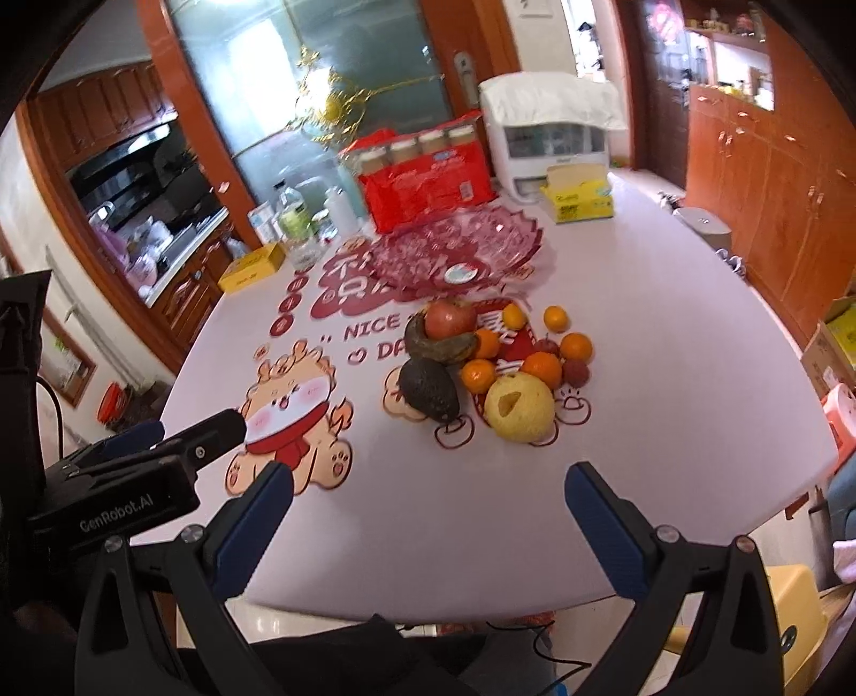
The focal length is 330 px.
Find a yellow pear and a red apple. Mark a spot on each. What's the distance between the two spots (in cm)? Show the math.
Yellow pear: at (520, 408), depth ≈ 29.2 cm
Red apple: at (449, 319), depth ≈ 39.3 cm
Difference in the image plane ≈ 11.3 cm
Depth difference = 39.3 - 29.2 = 10.1 cm
Distance = √(difference in the image plane² + depth difference²) = √(11.3² + 10.1²) = 15.2 cm
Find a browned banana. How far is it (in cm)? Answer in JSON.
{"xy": [435, 347], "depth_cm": 38.1}
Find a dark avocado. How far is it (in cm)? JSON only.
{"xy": [429, 388], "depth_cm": 34.5}
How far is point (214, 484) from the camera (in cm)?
38.2
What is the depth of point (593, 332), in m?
0.387
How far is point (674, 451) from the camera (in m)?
0.264
